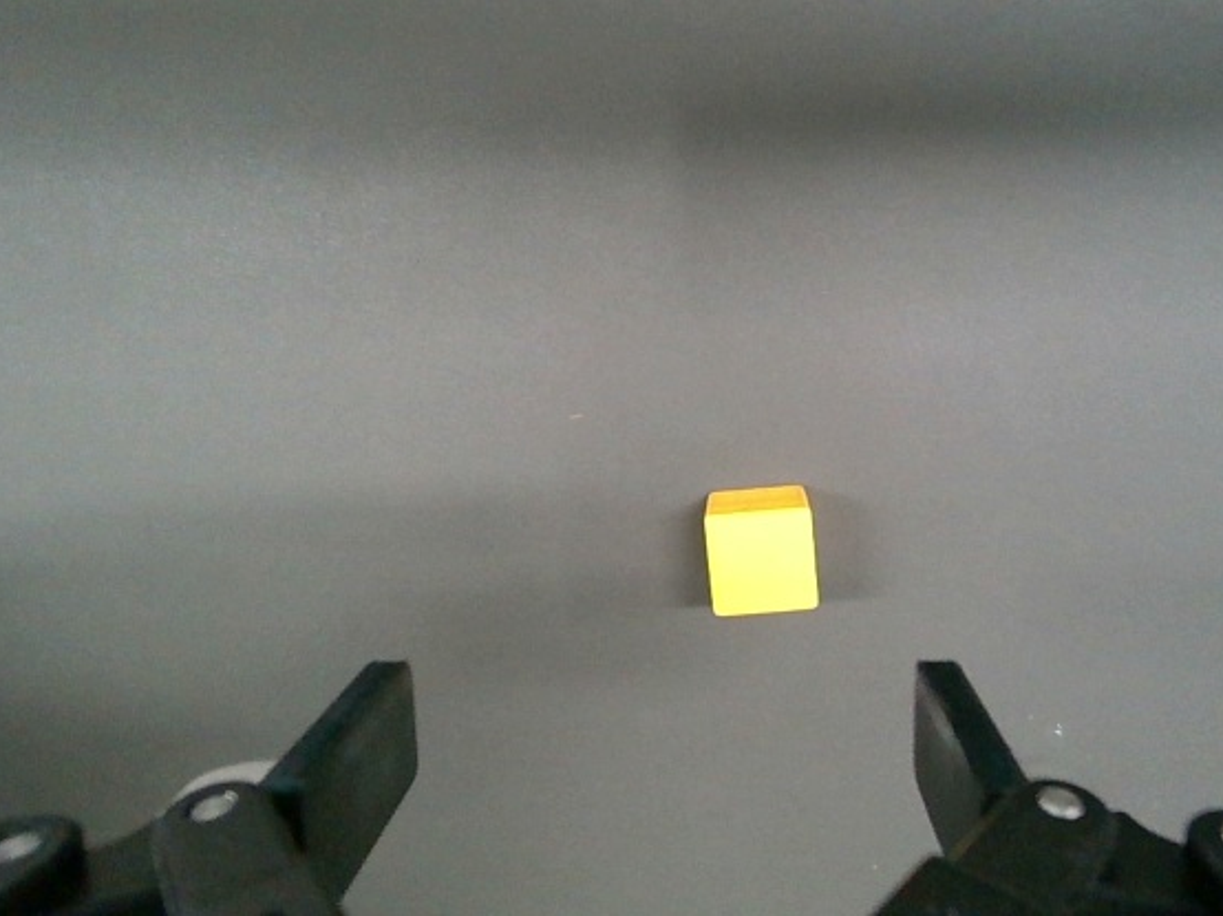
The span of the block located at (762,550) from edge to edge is 2.0 in.
